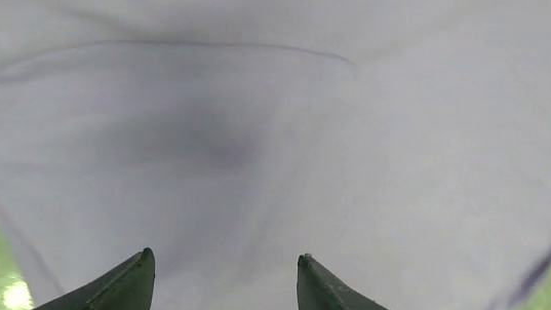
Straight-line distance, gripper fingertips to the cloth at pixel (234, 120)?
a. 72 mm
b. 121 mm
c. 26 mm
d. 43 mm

b

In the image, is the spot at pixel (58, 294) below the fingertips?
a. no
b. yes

b

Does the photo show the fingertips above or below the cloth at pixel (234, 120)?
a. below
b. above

a

